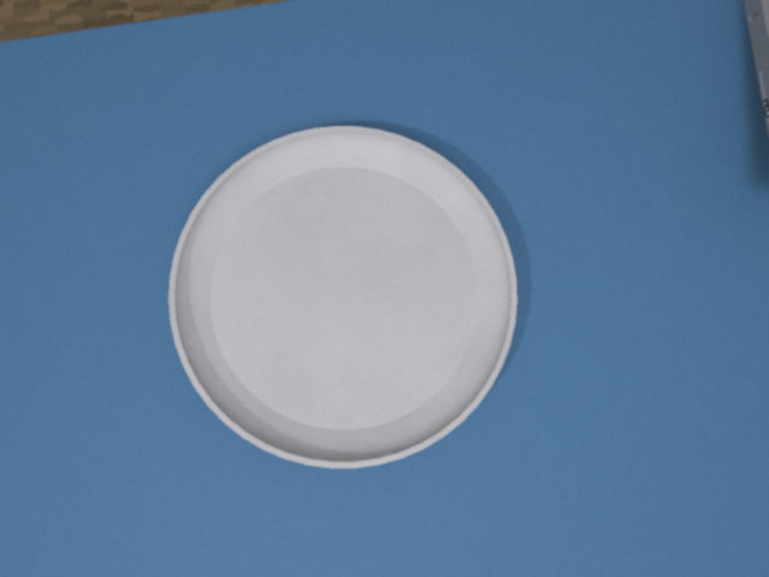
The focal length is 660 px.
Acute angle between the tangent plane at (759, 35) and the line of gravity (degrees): 0 degrees
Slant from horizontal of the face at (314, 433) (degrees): 22 degrees
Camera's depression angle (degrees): 79 degrees
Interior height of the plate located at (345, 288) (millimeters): 17 mm
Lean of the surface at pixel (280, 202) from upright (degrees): 90 degrees
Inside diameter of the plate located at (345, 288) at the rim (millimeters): 223 mm
